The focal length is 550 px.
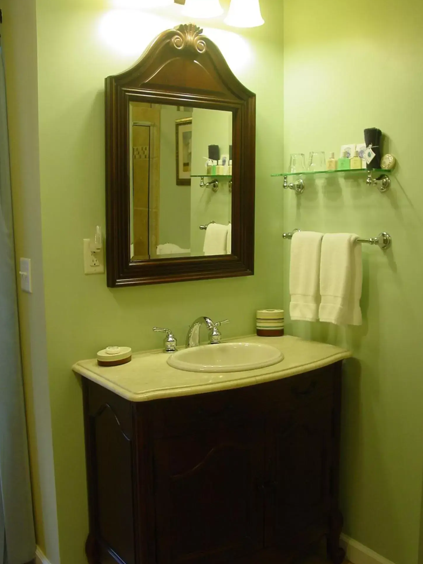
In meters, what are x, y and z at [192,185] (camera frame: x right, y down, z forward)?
(-0.07, -0.38, 2.16)

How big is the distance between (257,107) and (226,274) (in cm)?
71

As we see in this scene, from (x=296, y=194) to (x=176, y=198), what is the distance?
563 mm

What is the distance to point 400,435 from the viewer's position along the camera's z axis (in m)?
2.00

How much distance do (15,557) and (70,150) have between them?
61.1 inches

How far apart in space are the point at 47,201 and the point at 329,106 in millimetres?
1148

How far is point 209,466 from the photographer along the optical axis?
1.75 metres

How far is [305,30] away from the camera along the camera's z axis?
227 centimetres

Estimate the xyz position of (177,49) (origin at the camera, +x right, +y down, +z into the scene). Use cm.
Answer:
(-13, -85, 202)

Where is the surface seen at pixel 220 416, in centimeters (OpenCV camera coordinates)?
(3, 42, 175)

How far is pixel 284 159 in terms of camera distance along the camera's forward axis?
2.43m

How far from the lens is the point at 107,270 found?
6.48 ft

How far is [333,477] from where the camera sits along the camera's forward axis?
2.13 m

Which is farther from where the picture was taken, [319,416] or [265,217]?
[265,217]

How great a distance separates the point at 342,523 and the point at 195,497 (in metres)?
0.76

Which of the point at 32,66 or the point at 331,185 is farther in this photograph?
the point at 331,185

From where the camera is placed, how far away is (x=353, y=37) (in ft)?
6.78

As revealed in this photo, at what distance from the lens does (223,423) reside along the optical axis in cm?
176

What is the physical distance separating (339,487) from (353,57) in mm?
1672

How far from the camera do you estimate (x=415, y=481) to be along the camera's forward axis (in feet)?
6.43
